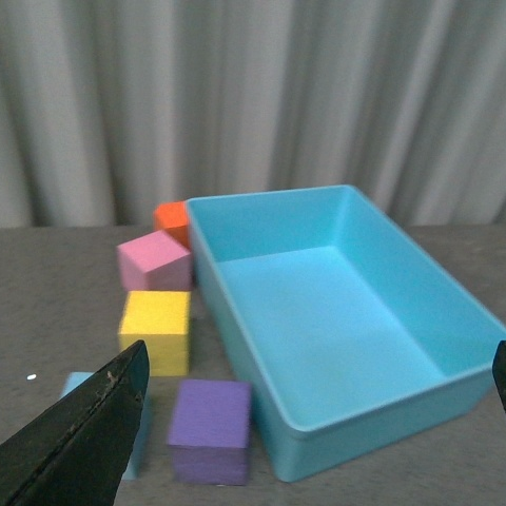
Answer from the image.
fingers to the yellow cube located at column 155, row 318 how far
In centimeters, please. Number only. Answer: 32.3
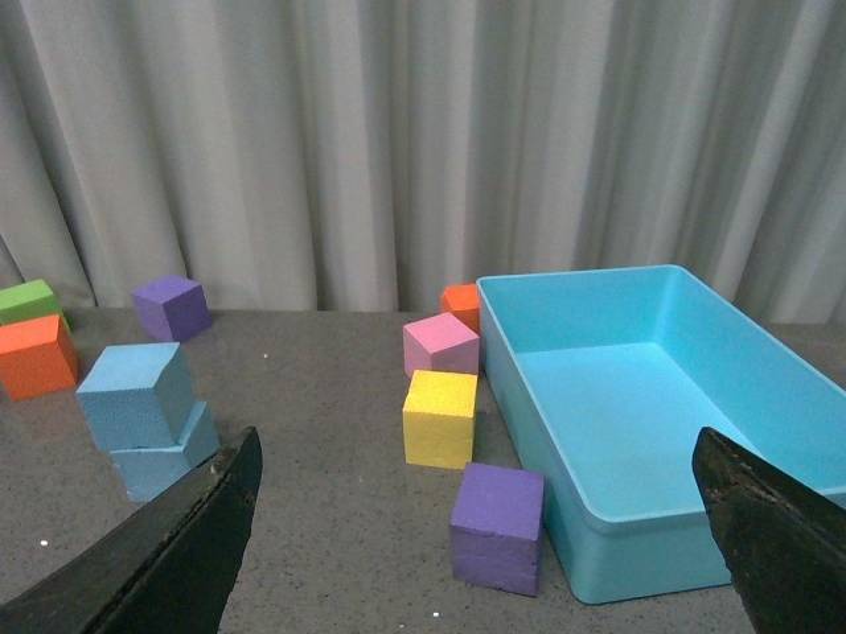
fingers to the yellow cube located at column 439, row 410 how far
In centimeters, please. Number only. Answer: 34.1
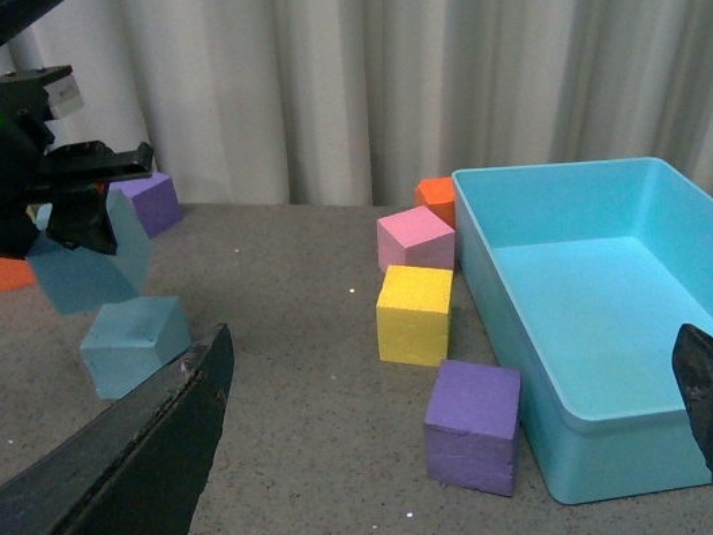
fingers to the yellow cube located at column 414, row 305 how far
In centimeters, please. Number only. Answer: 34.1
